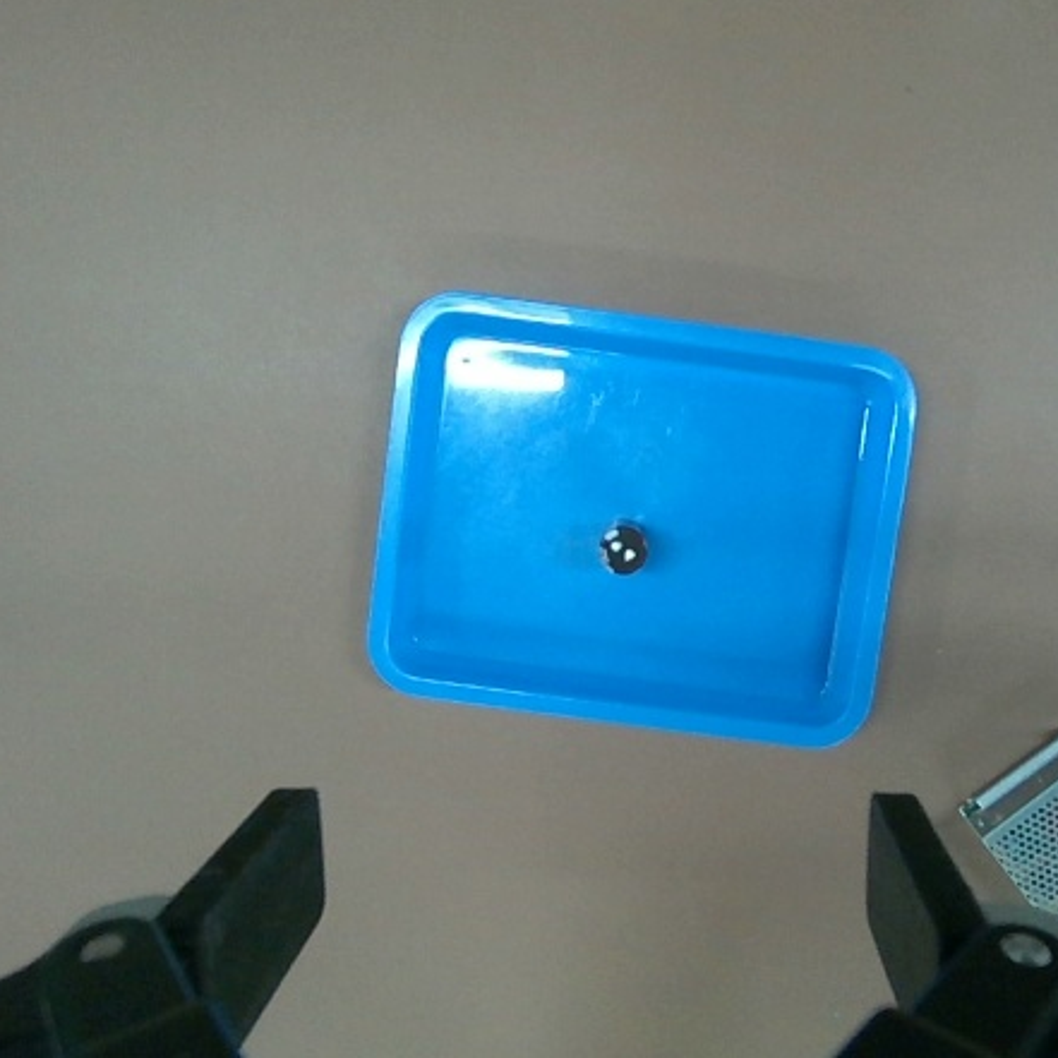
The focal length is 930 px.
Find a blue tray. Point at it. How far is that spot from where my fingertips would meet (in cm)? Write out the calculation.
Where the fingertips would meet: at (594, 844), depth ≈ 16.4 cm
Blue tray: at (433, 653), depth ≈ 62.9 cm
Forward = object depth − fingertip depth = 62.9 − 16.4 = 46.5 cm
Right of the fingertips ≈ -13.9 cm
Down from the fingertips ≈ 4.7 cm
Straight-line distance = √(forward² + right² + down²) = √(46.5² + (-13.9)² + 4.7²) = 48.8 cm
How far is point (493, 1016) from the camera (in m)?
0.653
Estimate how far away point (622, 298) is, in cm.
61.9
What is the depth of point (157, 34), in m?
0.602
